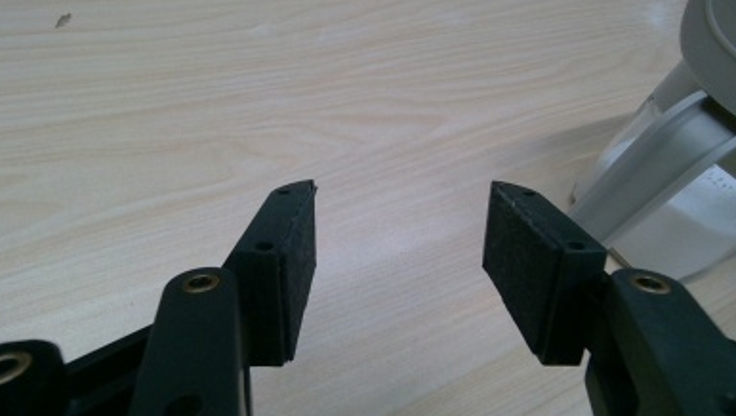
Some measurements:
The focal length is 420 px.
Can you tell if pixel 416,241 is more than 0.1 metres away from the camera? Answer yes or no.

Yes

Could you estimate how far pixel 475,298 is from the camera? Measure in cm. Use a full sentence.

From where the picture was taken, pixel 475,298 is about 18.2 centimetres away.

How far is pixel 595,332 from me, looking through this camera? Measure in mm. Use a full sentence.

From the viewpoint of this photo, pixel 595,332 is 76 millimetres away.

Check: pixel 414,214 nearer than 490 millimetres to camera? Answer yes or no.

Yes

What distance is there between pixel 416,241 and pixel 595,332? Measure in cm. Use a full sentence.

distance from pixel 416,241 to pixel 595,332 is roughly 12.1 centimetres

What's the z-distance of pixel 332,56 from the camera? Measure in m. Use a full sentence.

The range from the camera to pixel 332,56 is 0.273 metres.

